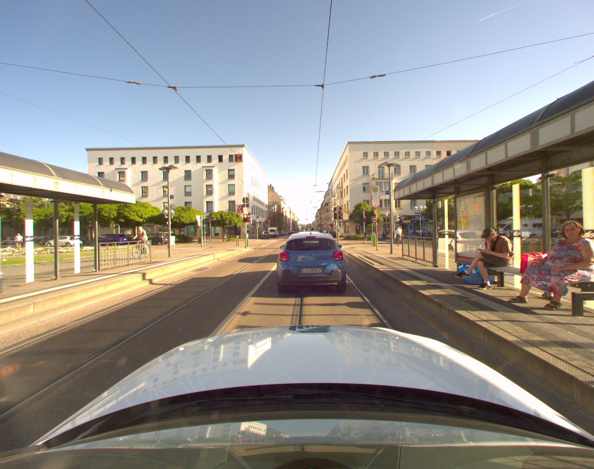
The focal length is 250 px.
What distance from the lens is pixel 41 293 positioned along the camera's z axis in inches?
216

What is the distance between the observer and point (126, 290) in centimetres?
682

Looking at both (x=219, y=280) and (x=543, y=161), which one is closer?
(x=543, y=161)

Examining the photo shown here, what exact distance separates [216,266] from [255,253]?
6.67 metres

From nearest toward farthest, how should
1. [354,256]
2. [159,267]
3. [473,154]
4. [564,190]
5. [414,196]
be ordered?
[473,154] < [414,196] < [159,267] < [354,256] < [564,190]

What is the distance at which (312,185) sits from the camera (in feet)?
74.6

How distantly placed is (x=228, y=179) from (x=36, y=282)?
1714 inches

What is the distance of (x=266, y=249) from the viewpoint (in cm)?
2159

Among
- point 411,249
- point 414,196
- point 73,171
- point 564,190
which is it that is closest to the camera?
point 73,171

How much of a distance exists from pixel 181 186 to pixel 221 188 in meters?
7.59

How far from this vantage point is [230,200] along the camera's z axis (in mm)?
48828

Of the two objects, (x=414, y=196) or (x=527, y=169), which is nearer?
(x=527, y=169)

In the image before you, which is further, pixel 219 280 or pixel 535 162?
pixel 219 280

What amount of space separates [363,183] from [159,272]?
44139 mm

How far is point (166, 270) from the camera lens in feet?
29.9

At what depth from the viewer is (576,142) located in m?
3.68

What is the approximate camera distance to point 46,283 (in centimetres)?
692

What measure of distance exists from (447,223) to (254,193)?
5307 cm

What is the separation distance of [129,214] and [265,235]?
22738mm

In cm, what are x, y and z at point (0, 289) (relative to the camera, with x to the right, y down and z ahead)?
(-633, 116, 571)

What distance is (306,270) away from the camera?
5942 mm

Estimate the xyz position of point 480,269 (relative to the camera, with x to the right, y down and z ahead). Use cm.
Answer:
(370, 69, 500)

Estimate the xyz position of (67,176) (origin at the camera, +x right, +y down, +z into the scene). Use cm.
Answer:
(-557, -139, 635)
